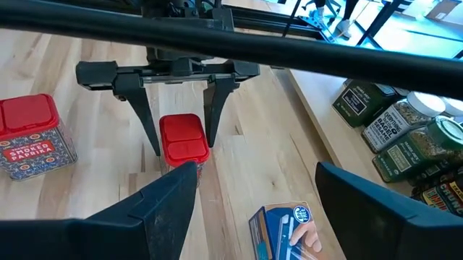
how much do we shift the wrist sideways to center the fingers on the white-lidded jar at x=412, y=112
No need to be exact. Answer in a sentence.
=> The sideways correction needed to align the end effector with the white-lidded jar at x=412, y=112 is 23 cm right.
sideways move needed to align with the white lid at x=428, y=104? No need to be exact. Answer in a sentence.
=> Seen from the wrist camera, the white lid at x=428, y=104 is offset from the fingertips by 24 cm right.
Looking down the gripper's axis, how far ahead of the tips is the white lid at x=428, y=104? No need to be exact. Answer in a sentence.
=> To be level with the white lid at x=428, y=104, the gripper must still advance 20 cm.
would 50 cm of forward travel leave the gripper short of the white-lidded jar at x=412, y=112
=> no
